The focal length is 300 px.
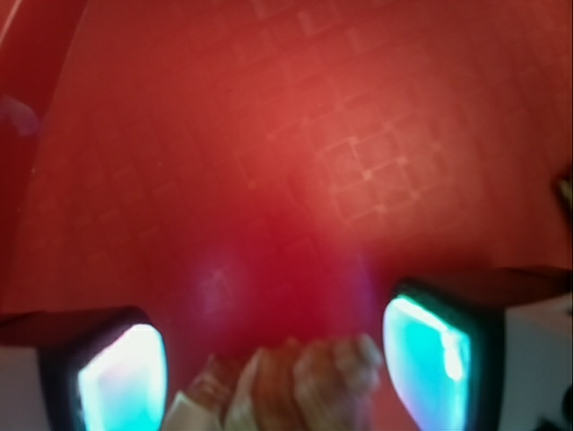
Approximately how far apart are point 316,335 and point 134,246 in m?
0.053

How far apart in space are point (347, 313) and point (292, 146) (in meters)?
0.044

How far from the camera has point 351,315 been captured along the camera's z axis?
0.075 metres

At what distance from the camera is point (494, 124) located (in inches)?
2.58

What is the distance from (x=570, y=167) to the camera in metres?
0.066

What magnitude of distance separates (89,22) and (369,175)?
0.082 meters

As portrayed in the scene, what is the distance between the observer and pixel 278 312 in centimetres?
7.6

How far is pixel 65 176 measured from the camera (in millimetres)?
76

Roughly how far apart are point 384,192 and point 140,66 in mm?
68

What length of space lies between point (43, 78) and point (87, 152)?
2.2cm

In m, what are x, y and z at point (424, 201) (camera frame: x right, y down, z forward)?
(0.036, -0.004, 0.070)

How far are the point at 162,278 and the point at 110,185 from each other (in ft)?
0.091

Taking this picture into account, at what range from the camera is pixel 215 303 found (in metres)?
0.077

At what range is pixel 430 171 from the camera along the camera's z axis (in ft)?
0.224

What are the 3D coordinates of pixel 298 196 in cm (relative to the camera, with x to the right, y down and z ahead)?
(0.6, -0.6, 7.3)

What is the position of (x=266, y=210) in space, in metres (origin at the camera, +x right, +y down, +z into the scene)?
(-0.001, -0.002, 0.074)

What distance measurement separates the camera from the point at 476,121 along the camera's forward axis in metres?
0.066

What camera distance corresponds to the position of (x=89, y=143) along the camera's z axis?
75mm
